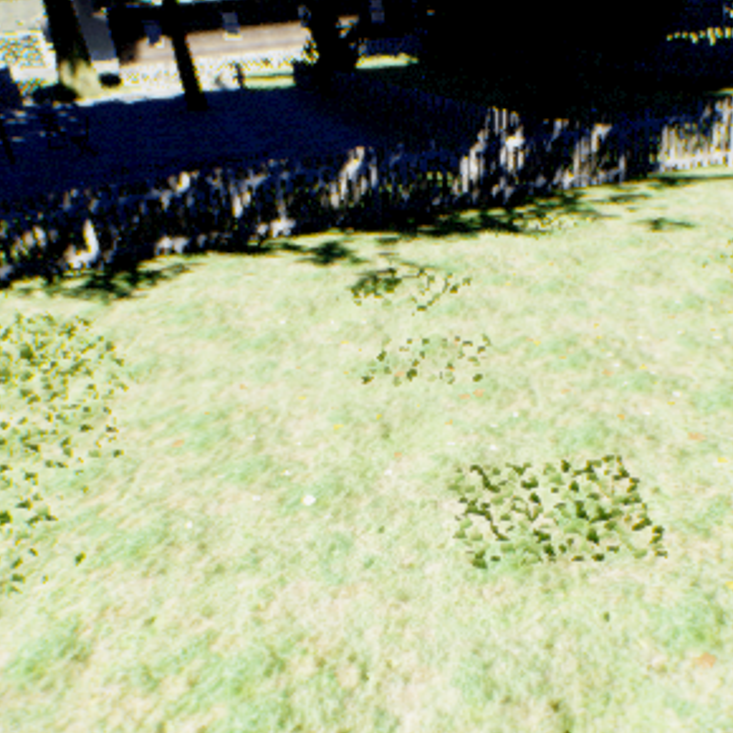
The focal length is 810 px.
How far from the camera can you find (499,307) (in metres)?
10.8

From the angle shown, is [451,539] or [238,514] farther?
[238,514]

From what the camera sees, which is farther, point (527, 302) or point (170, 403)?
point (527, 302)

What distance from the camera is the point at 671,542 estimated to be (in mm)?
5643

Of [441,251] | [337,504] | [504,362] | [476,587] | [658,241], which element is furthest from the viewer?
[441,251]

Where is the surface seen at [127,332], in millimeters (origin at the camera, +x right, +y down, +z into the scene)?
(-3209, -368, 11643)

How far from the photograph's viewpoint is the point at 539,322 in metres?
10.1

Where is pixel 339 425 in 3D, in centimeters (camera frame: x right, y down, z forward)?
(-24, 63, 812)

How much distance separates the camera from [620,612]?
16.5 ft

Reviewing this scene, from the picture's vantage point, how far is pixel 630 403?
778cm

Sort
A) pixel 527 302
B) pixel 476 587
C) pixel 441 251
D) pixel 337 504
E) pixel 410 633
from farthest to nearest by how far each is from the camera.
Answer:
pixel 441 251, pixel 527 302, pixel 337 504, pixel 476 587, pixel 410 633

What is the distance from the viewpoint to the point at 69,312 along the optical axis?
42.1 feet

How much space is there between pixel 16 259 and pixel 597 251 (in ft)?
34.7

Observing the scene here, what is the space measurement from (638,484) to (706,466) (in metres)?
0.65

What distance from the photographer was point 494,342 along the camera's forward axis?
9677 millimetres

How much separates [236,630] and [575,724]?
2.39 m

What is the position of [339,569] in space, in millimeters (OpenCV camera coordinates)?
(-189, 1532, 5899)

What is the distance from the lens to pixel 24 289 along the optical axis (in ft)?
47.1

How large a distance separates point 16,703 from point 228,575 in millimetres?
1631

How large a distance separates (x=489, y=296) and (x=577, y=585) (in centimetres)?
635

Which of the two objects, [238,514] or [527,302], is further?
[527,302]

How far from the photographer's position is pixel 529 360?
906 centimetres

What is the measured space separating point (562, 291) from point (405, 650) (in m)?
7.11
